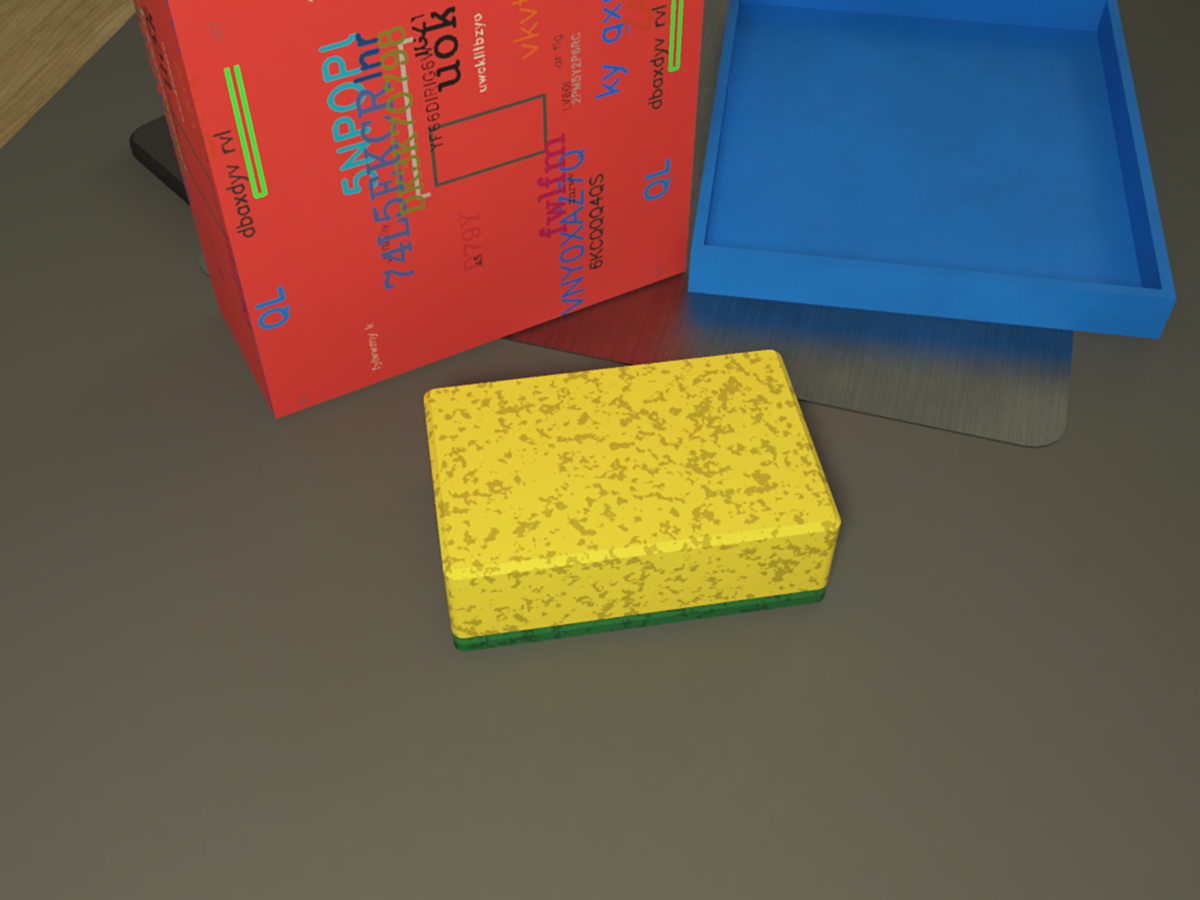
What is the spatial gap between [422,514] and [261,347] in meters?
0.07

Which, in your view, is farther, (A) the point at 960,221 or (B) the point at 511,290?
(A) the point at 960,221

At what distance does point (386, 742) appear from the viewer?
1.217 ft

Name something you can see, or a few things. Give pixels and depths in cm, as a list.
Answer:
- sponge (626, 499): 37.9 cm

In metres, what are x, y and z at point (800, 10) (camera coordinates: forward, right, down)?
(0.611, 0.090, -0.198)

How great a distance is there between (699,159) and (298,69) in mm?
216

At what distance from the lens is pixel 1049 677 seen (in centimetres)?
38.5

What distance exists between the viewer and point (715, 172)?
1.711 ft

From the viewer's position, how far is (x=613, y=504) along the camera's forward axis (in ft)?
1.24

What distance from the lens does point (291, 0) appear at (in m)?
0.35

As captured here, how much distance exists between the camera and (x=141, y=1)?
0.38m

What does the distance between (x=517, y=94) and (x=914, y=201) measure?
0.611ft

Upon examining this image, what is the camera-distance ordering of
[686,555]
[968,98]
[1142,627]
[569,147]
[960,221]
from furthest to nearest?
1. [968,98]
2. [960,221]
3. [569,147]
4. [1142,627]
5. [686,555]

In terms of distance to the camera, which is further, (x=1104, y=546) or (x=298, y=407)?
(x=298, y=407)

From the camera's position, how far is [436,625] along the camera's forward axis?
0.40 meters

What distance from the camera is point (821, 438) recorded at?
44.5 centimetres

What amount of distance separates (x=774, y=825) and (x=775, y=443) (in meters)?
0.11

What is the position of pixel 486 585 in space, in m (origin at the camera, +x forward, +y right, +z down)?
(0.367, -0.031, 0.037)
